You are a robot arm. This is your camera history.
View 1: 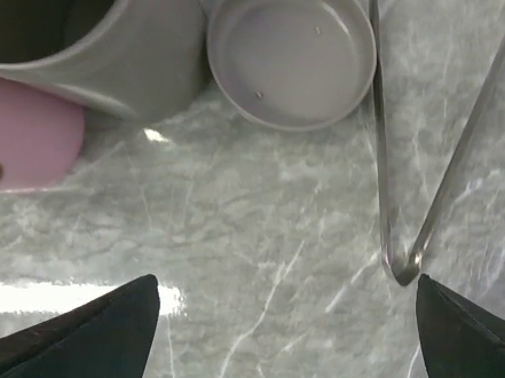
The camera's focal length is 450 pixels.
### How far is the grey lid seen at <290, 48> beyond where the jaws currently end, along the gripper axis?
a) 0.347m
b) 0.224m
b

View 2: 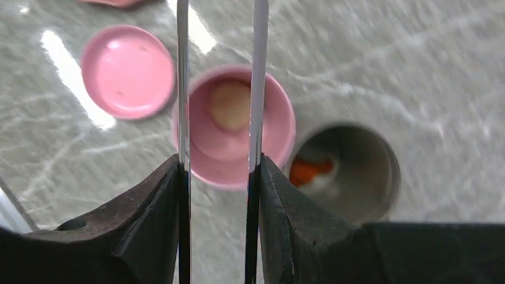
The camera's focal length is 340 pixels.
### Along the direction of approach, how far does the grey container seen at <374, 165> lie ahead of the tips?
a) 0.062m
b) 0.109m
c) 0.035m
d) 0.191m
b

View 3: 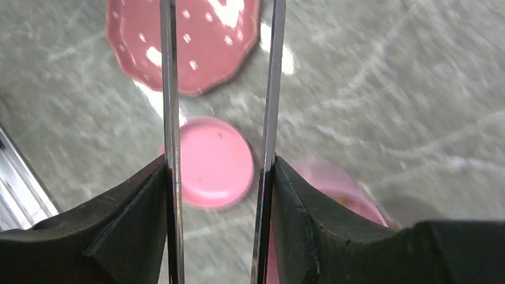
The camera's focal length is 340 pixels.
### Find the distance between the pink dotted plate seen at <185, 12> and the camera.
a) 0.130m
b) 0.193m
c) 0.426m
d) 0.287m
c

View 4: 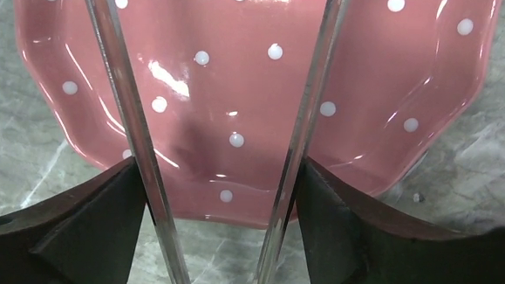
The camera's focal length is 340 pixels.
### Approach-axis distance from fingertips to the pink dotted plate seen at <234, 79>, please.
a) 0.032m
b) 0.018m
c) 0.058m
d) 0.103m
a

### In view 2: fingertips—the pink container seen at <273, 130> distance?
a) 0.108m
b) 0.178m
b

